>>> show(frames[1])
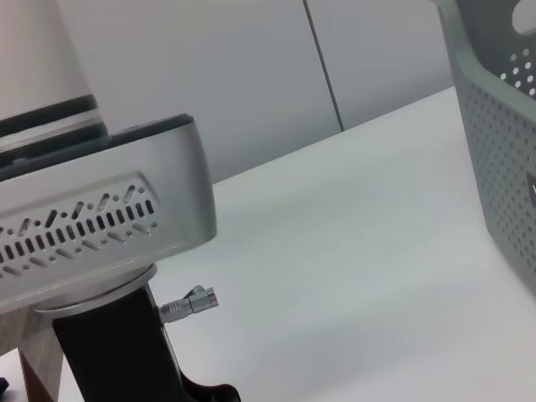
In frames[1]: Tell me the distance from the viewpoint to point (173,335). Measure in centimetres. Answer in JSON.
{"value_cm": 52.9}
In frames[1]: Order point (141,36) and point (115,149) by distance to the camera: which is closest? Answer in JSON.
{"value": "point (115,149)"}
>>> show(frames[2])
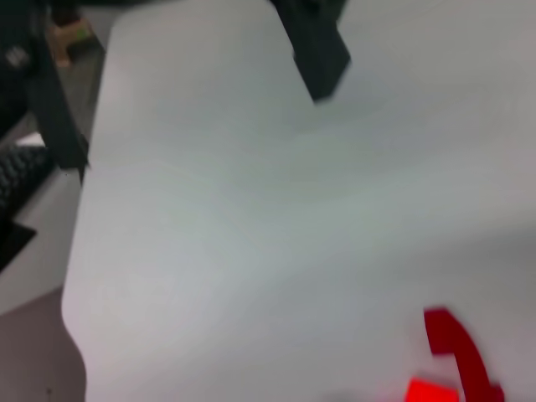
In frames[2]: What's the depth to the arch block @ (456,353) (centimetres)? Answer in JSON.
{"value_cm": 21.5}
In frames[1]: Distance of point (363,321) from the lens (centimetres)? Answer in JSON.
{"value_cm": 46.3}
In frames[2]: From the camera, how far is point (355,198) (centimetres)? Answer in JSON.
{"value_cm": 29.7}
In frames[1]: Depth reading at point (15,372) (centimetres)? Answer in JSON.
{"value_cm": 94.1}
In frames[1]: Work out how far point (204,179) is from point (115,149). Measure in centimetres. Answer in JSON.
{"value_cm": 3.4}
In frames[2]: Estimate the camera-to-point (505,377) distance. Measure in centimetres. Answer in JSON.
{"value_cm": 21.0}
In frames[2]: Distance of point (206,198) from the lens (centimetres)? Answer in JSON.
{"value_cm": 33.5}
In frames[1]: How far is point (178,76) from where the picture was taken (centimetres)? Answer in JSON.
{"value_cm": 75.2}
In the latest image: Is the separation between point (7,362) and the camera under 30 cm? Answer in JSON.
{"value": false}
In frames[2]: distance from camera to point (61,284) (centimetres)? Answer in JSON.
{"value_cm": 61.1}
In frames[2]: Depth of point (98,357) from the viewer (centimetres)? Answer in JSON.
{"value_cm": 27.8}
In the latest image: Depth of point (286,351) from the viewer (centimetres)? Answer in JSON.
{"value_cm": 24.7}
